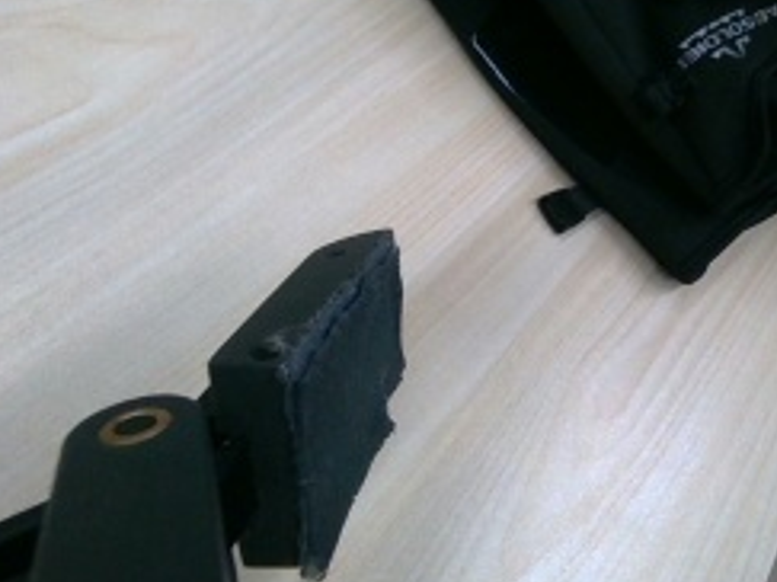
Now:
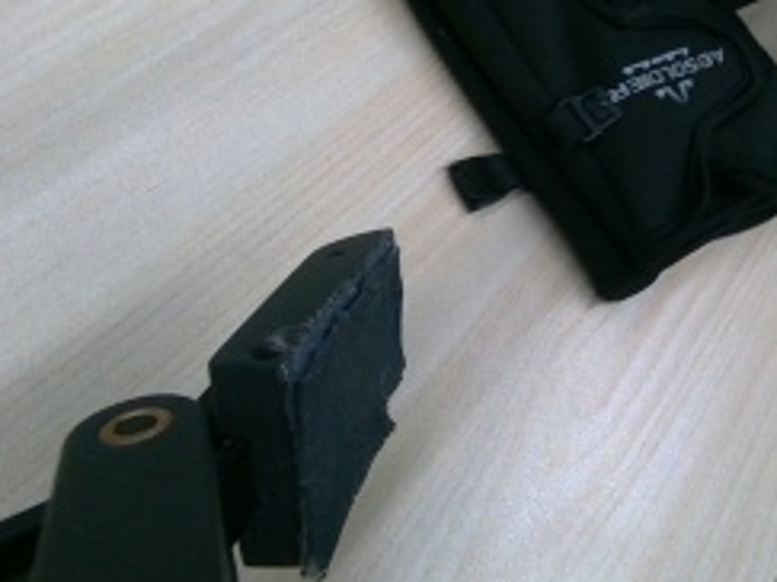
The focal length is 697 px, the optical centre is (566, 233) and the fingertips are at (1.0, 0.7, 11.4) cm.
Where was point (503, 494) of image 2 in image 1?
[533, 485]
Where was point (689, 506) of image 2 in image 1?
[696, 497]
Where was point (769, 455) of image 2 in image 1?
[768, 454]
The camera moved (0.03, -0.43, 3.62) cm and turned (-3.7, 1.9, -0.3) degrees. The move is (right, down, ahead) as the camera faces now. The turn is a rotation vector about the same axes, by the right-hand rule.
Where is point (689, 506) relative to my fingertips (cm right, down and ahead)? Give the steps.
In image 1: (696, 497)
Lens distortion: small
Corrected for the turn = (696, 497) rotated by (3.7, -1.9, 0.3) degrees = (668, 446)
Disparity in y = 446 - 506 = -60 px
Pixels from centre = 446 - 233 = 213 px
Depth = (focal length * move down - pixels from centre * move ahead) / disparity = (697 * (-0.43) - 213 * 3.62) / (-60) = (-299.71 - 771.06) / (-60) = -1070.77 / (-60) = 17.8 cm
Right of the camera = (x - centre x) * depth / focal length = (689 - 566) * 17.8 / 697 = 3.1 cm
Down from the camera = (y - centre y) * depth / focal length = (506 - 233) * 17.8 / 697 = 7.0 cm
Offset = (right, down, depth) - fingertips = (3.1, 7.0, 17.8) - (1.0, 0.7, 11.4) = (2.1, 6.3, 6.4) cm
Would the fingertips close on that exact spot? no
